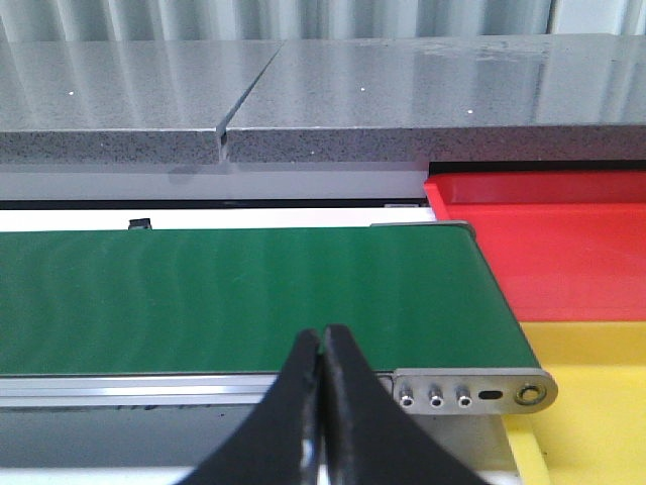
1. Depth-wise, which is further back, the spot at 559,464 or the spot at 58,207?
the spot at 58,207
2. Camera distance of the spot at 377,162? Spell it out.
five hundred thirty-three millimetres
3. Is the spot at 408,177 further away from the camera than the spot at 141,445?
yes
